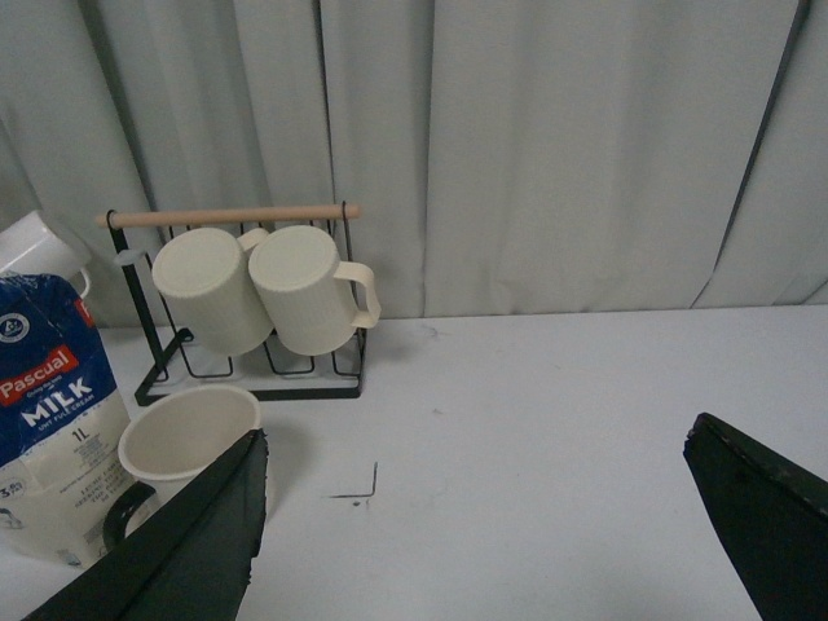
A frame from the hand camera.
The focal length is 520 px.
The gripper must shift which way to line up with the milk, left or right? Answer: Left
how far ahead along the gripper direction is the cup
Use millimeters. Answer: 218 millimeters
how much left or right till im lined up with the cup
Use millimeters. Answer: Left by 186 millimeters
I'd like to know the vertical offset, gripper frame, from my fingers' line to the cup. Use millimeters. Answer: Down by 212 millimeters
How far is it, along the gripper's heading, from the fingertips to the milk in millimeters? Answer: 150 millimeters
